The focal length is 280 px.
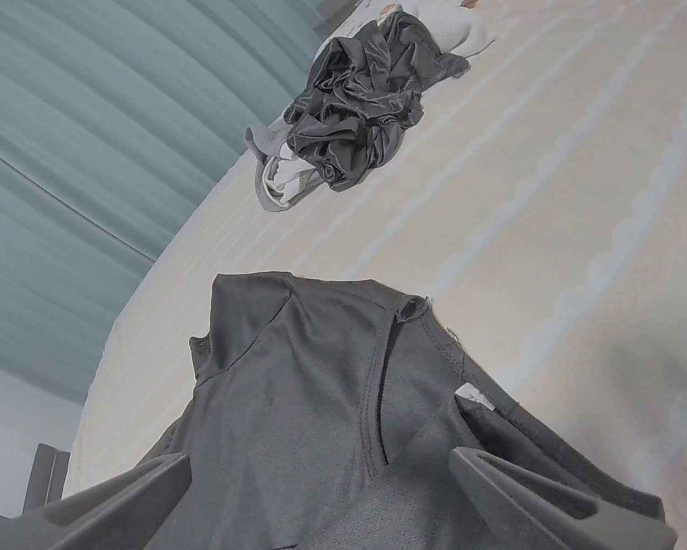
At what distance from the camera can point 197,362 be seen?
30.5 centimetres

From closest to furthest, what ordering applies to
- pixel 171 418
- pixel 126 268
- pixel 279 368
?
1. pixel 279 368
2. pixel 171 418
3. pixel 126 268

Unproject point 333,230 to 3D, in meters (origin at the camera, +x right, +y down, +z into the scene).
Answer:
(-0.010, -0.048, 0.306)

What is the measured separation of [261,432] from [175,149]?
150.0 cm

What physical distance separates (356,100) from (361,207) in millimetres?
164

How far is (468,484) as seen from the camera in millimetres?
74

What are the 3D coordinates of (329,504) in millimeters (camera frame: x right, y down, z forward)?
(-5, 131, 132)

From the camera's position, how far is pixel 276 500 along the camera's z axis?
151 millimetres

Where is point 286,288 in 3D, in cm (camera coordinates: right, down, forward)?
(-5.6, 1.3, 27.3)

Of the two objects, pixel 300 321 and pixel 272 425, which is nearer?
pixel 272 425

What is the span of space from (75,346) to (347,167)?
223.7cm

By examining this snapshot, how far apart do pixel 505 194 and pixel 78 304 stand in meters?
2.103

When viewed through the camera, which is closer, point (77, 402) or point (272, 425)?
point (272, 425)

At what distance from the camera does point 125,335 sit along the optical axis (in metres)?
0.826

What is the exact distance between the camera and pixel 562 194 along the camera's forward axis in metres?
0.165

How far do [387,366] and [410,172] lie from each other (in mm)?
197

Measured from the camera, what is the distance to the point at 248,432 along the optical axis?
0.203 metres

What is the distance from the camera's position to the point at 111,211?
1.209 metres

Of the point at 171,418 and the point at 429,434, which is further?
the point at 171,418

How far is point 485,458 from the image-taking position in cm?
7.6

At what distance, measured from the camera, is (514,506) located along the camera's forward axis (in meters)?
0.052

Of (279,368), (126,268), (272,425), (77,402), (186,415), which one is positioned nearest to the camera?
(272,425)
